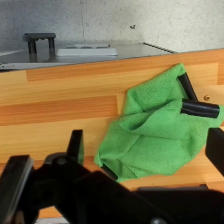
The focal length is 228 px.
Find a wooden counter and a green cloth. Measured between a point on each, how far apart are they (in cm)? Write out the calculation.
Wooden counter: at (39, 137), depth ~ 34.4 cm
Green cloth: at (157, 140), depth ~ 31.6 cm
Offset in the image plane ~ 17.2 cm
Depth offset = 34.4 - 31.6 = 2.8 cm
Total distance = sqrt(offset in the image plane**2 + depth offset**2) = sqrt(17.2**2 + 2.8**2) = 17.4 cm
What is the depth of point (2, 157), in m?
0.356
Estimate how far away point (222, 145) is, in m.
0.141
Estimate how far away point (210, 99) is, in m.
0.327
